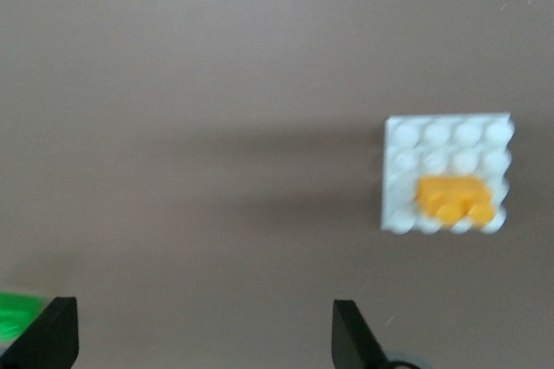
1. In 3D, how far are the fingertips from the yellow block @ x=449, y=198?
~35.8 centimetres
